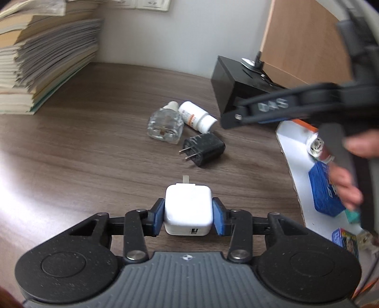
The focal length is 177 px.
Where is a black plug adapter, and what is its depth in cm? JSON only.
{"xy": [204, 149], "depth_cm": 21.3}
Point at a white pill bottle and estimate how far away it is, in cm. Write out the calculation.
Pixel: (197, 117)
Opposite edges: (189, 126), (201, 108)
Apparent span = √((201 − 189)² + (126 − 108)²) = 22 px
Physical span ≈ 3.3 cm
Distance from the camera = focal length × physical span / apparent span = 177 × 3.3 / 22 = 26.6 cm
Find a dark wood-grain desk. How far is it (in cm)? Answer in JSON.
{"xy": [83, 154], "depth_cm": 18.9}
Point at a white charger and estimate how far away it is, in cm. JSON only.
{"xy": [188, 209], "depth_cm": 13.6}
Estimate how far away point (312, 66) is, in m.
0.298
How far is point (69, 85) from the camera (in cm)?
29.2
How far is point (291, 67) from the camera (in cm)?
30.5
